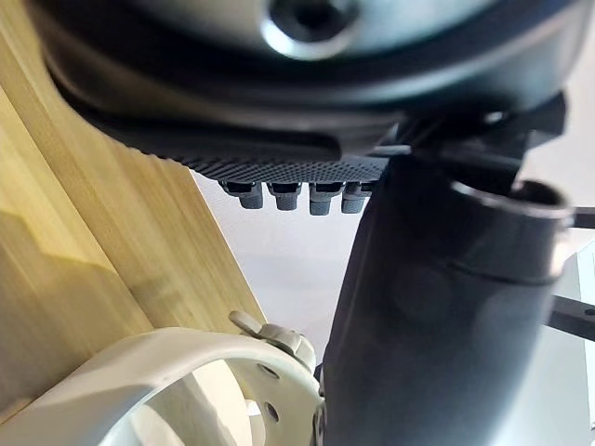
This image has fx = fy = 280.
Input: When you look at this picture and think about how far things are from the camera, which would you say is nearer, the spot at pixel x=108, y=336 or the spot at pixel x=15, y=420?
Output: The spot at pixel x=15, y=420 is in front.
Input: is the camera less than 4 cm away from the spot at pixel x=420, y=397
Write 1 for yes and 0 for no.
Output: 0
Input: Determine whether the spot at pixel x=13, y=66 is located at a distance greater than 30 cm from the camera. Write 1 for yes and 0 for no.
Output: 0
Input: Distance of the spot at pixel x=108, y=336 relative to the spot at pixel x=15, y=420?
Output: Approximately 9.2 cm.
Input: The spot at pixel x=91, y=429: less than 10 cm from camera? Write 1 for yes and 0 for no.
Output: 1
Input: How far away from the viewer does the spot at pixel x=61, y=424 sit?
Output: Approximately 6.7 cm.
